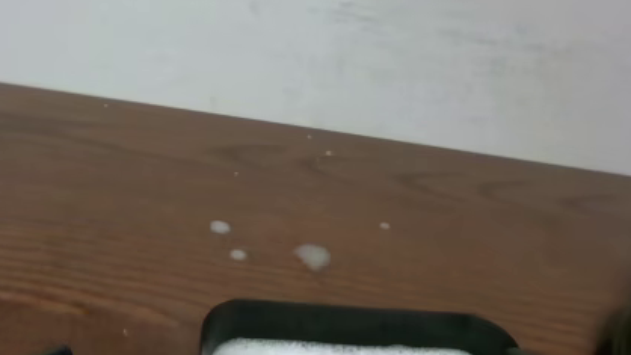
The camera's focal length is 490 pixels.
Input: If I'm looking through this camera, how far away is the spot at pixel (154, 79)?
(1) 0.342 m
(2) 0.565 m
Output: 2
Input: Which is nearer to us in this shot, the spot at pixel (77, 317) or the spot at pixel (237, 192)?
(1) the spot at pixel (77, 317)
(2) the spot at pixel (237, 192)
Output: 1
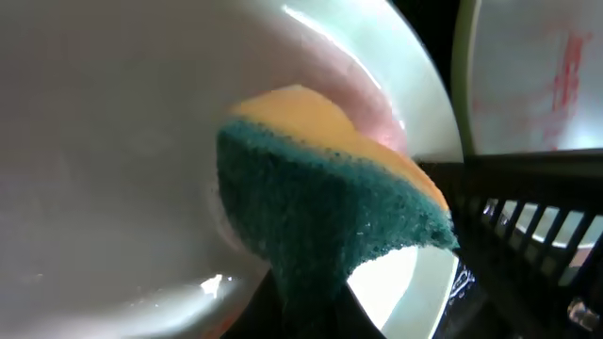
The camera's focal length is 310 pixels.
Input: If I'm looking through this camera, how far away is the spot at pixel (523, 195)?
(1) 0.151 m
(2) 0.081 m
Output: 2
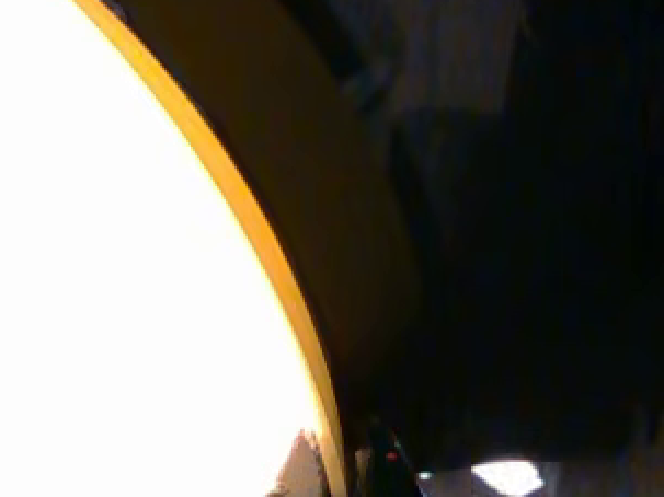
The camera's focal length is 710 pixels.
Input: If I'm looking through this camera, how far away is the spot at pixel (117, 410)?
(1) 0.167 m
(2) 0.112 m
(3) 0.247 m
Output: 2
